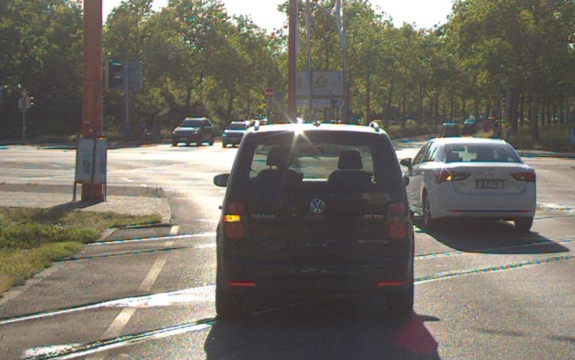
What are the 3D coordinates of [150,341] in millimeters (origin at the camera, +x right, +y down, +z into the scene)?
(-1042, 1176, 9014)

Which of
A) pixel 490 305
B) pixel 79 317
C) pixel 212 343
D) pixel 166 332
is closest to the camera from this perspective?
pixel 212 343

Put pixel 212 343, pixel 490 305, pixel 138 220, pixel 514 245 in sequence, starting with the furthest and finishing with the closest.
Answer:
pixel 138 220
pixel 514 245
pixel 490 305
pixel 212 343

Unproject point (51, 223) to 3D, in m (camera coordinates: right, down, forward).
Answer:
(-3.92, 0.68, 19.66)

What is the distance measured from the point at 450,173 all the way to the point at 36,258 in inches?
258

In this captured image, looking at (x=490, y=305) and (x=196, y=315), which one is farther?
(x=490, y=305)

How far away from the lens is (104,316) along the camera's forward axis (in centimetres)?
1010

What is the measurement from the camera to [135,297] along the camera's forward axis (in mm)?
11384

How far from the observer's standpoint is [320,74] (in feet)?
238

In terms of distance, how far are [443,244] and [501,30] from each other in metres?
61.9

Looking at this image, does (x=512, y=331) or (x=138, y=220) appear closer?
(x=512, y=331)

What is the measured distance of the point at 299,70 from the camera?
7949 centimetres

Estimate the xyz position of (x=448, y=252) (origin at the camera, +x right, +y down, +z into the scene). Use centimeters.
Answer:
(221, 96, 1573)

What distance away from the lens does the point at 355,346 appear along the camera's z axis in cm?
869

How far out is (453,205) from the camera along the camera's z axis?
17609 millimetres

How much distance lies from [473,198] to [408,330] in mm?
8496

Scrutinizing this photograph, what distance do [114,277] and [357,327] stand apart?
168 inches

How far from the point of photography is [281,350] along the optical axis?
8542 millimetres

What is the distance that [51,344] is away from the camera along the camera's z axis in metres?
8.88

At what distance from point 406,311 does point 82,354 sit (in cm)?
261

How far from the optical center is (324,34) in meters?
76.9

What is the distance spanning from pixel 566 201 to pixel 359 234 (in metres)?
17.6

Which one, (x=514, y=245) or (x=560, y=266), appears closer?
(x=560, y=266)
